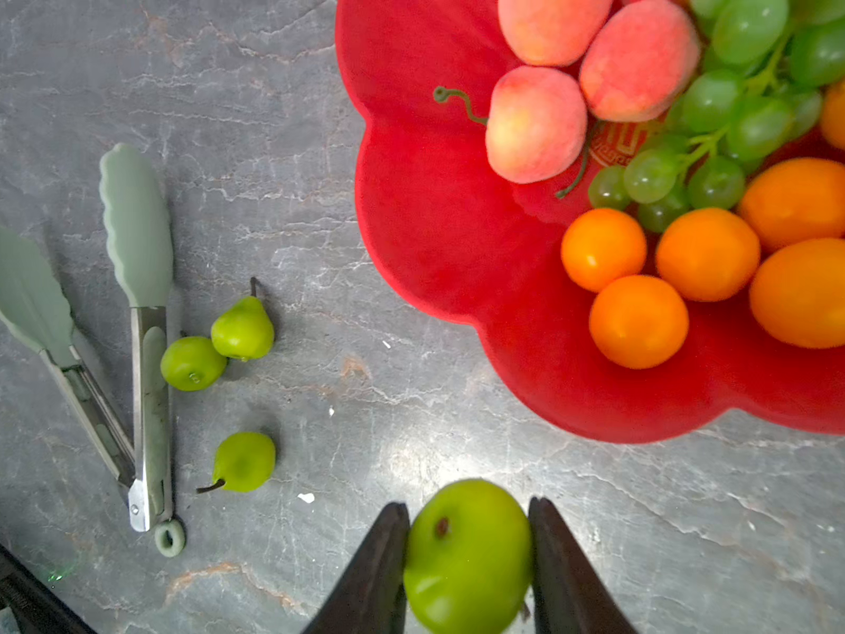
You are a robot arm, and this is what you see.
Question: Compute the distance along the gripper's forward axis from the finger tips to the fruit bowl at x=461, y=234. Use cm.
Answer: 9.2

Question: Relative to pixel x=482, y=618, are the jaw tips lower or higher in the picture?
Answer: higher

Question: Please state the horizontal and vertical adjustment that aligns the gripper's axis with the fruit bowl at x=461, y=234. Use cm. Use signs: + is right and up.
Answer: [-0.4, 4.8]

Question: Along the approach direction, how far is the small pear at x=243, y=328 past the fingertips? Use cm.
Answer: 11.1

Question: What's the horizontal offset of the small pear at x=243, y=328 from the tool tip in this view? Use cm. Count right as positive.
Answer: -12.7

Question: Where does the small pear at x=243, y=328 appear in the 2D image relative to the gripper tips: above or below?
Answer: above

